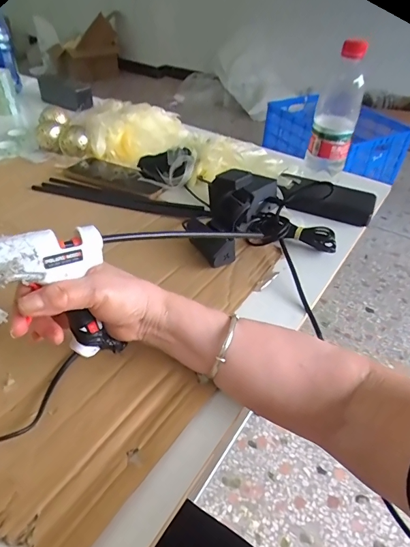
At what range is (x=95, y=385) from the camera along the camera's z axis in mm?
340

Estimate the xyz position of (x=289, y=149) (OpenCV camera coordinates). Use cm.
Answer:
(52.0, -76.2, 234.6)

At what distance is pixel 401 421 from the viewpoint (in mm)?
281

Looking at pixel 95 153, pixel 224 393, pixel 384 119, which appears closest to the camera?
pixel 224 393

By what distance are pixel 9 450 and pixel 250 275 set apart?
299 mm

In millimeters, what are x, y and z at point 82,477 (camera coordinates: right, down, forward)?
(-94, 156, 293)

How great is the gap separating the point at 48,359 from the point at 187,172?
379 mm

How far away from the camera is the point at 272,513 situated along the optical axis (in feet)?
3.19

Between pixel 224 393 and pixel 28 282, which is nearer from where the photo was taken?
pixel 28 282

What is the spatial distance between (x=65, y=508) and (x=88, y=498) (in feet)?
0.05

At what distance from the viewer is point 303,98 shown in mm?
2569

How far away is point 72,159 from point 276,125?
81.06 inches

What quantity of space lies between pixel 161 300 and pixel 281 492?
0.91 m

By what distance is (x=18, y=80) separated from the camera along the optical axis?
3.361ft

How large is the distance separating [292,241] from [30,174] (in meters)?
0.44

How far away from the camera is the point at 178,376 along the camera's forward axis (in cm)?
34.5

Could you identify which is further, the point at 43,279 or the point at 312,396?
the point at 312,396

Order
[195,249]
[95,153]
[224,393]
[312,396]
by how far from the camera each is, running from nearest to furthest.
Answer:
[312,396] → [224,393] → [195,249] → [95,153]

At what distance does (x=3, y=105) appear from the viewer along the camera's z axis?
874mm

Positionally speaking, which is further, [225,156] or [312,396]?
[225,156]

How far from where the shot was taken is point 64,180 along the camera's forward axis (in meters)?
0.63

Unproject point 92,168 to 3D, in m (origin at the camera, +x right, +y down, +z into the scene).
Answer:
(-0.209, -0.197, 0.715)

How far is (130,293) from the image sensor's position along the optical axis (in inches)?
12.25
